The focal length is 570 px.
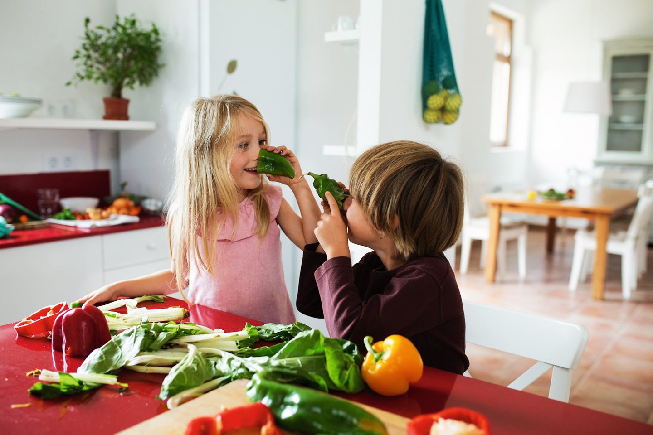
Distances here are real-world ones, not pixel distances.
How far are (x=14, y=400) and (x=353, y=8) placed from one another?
8.12 feet

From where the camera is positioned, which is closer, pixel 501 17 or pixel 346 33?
pixel 346 33

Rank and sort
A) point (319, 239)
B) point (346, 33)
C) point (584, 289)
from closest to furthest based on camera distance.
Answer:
1. point (319, 239)
2. point (346, 33)
3. point (584, 289)

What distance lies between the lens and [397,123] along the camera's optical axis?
237 centimetres

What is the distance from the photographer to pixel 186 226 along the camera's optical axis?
1566 millimetres

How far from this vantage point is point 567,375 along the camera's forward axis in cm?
123

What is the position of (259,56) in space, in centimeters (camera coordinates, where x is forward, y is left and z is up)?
(287, 34, 81)

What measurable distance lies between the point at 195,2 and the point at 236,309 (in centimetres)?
170

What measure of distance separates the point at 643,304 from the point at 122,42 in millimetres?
3979

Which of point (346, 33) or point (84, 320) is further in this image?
point (346, 33)

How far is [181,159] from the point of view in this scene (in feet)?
5.32

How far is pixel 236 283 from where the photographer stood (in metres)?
1.60

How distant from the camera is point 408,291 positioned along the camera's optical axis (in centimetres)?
113

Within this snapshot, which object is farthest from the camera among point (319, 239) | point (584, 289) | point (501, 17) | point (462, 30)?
point (501, 17)

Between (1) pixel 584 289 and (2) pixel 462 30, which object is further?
(1) pixel 584 289

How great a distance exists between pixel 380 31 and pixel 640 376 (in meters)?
2.23

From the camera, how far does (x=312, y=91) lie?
3.02 m

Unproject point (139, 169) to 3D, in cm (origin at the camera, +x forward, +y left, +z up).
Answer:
(310, 102, 26)

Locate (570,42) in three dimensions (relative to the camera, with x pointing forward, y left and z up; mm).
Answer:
(7168, -3086, 2215)

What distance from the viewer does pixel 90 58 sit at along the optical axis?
110 inches

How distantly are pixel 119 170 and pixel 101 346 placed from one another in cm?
238

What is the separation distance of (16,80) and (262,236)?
1876 millimetres

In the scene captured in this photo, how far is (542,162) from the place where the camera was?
24.9ft
